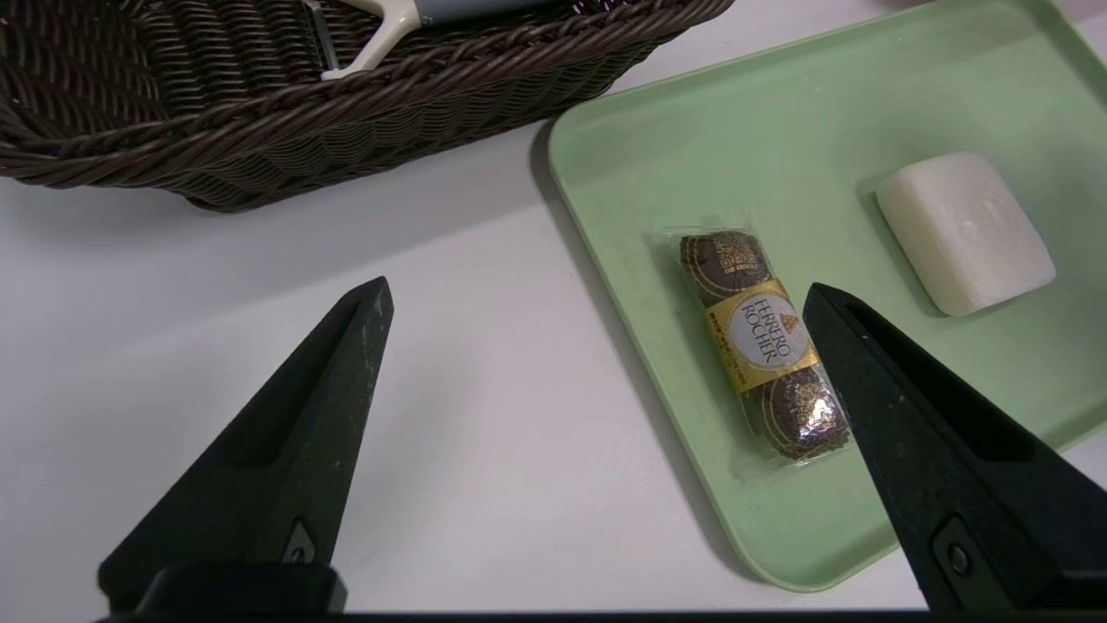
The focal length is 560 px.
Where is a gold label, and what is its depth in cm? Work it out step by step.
Position in the image: (755, 325)
Edge pixels: (741, 293), (778, 378)
Span in the image = sqrt((778 - 741)^2 + (378 - 293)^2) = 93 px
True span ≈ 4.2 cm
Depth = focal length * true span / span in the image = 560 * 4.2 / 93 = 25.3 cm
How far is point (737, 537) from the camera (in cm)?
24.7
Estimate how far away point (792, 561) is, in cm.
25.5
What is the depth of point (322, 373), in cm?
9.1
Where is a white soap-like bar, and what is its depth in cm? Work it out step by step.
Position in the image: (970, 240)
Edge pixels: (923, 161), (1005, 300)
Span in the image = sqrt((1005 - 923)^2 + (300 - 161)^2) = 161 px
True span ≈ 8.5 cm
Depth = focal length * true span / span in the image = 560 * 8.5 / 161 = 29.6 cm
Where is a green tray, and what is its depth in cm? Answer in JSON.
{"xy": [758, 144], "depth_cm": 33.0}
